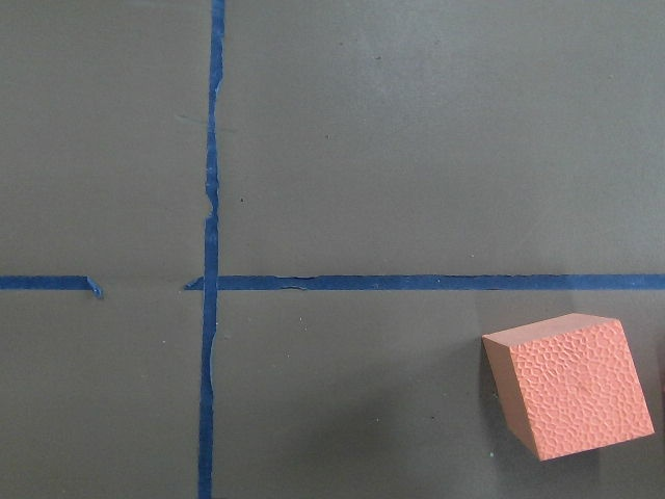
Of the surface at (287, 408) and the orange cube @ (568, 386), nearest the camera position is the orange cube @ (568, 386).
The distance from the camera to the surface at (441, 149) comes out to 325 millimetres.
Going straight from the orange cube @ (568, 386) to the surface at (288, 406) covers 172 millimetres.
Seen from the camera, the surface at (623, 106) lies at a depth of 316 millimetres.
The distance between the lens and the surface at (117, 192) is 342 millimetres.
